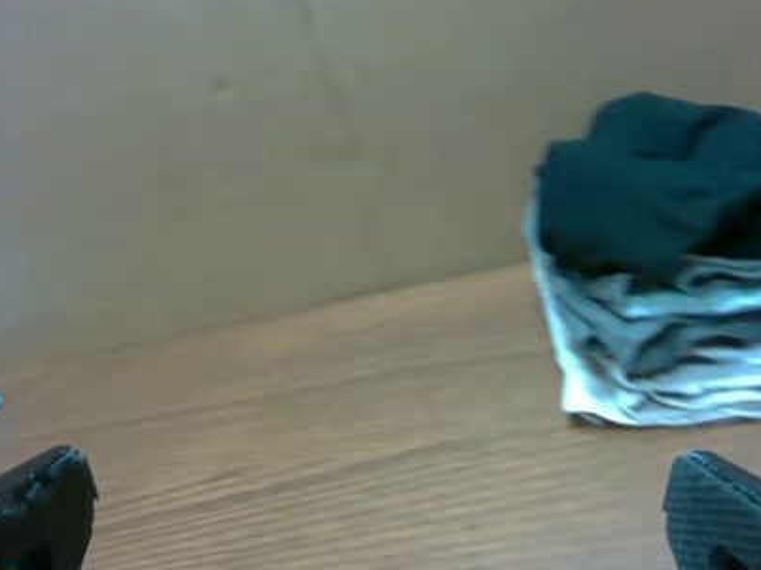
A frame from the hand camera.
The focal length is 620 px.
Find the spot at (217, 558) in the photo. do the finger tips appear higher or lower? higher
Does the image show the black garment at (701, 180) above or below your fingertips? above
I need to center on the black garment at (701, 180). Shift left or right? right
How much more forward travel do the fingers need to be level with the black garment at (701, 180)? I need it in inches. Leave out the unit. 11
